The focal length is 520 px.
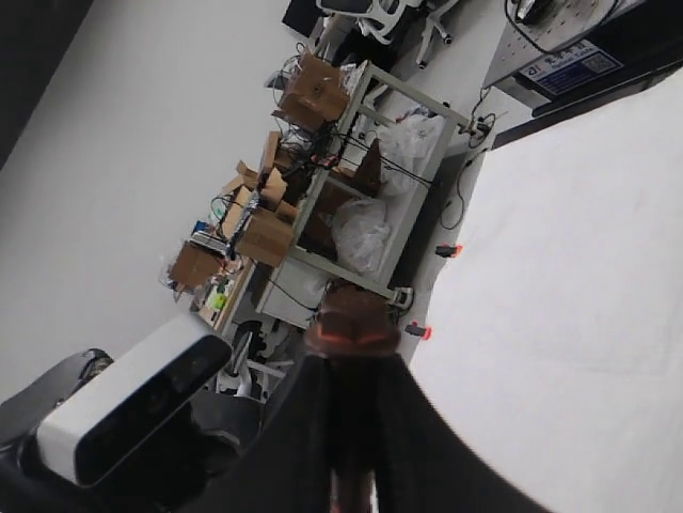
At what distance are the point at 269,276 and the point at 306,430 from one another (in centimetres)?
301.4

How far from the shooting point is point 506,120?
2.527 metres

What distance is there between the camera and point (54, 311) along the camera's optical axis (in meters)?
3.954

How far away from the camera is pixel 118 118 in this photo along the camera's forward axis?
4.260 metres

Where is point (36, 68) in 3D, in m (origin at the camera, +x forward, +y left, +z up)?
(4.357, 2.560, 1.371)

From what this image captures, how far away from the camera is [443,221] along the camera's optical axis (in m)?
2.671

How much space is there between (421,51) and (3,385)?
401.8 cm

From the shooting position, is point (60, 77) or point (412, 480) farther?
point (60, 77)

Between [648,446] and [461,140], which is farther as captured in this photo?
[461,140]

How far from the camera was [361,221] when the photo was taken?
2821 mm

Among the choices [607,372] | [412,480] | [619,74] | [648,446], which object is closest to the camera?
[412,480]

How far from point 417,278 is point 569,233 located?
6.932 ft

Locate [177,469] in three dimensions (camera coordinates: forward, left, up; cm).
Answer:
(18.1, 5.8, -8.0)

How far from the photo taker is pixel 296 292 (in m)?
2.978

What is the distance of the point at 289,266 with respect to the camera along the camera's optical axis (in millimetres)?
2930

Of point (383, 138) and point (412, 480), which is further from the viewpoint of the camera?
point (383, 138)

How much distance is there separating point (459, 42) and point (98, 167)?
2.903 meters

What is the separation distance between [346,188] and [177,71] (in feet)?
7.453

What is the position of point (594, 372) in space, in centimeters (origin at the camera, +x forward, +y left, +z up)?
(45.3, -21.3, -11.8)

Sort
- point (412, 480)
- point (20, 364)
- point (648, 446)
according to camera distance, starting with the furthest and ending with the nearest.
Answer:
point (20, 364)
point (648, 446)
point (412, 480)

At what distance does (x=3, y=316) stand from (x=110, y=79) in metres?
2.003

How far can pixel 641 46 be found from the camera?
607mm

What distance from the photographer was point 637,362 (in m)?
0.420
